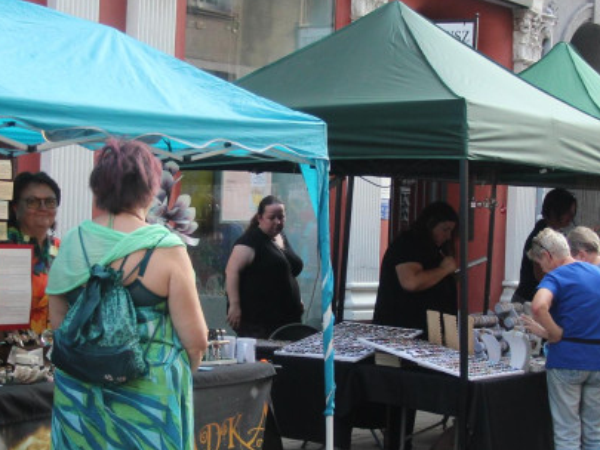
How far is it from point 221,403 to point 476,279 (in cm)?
858

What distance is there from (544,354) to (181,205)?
2365 mm

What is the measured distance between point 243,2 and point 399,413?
441 centimetres

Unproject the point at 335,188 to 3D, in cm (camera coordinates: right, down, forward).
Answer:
(27, -27, 1008)

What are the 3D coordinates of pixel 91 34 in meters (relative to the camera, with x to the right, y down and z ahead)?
(-0.85, -0.77, 5.47)

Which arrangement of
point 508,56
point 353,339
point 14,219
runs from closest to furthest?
point 14,219
point 353,339
point 508,56

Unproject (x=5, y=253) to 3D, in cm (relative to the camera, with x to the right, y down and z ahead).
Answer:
(-127, 12, 576)

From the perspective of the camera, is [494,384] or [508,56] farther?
[508,56]

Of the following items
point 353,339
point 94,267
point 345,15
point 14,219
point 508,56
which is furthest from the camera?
point 508,56

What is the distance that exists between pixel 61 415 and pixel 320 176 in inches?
76.0

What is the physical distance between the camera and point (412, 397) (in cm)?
728

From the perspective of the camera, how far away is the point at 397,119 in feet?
23.4

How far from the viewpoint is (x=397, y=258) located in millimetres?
8708

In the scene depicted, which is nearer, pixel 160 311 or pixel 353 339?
pixel 160 311

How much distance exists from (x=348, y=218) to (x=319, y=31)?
8.84 feet

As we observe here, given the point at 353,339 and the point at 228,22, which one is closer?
the point at 353,339

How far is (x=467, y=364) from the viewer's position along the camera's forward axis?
7048 mm

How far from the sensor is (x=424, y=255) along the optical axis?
8.71 m

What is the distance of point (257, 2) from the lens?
11.1 meters

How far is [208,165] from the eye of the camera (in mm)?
7653

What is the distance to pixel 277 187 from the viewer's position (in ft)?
39.0

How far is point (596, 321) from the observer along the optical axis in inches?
279

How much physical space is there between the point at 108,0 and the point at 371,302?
13.6ft
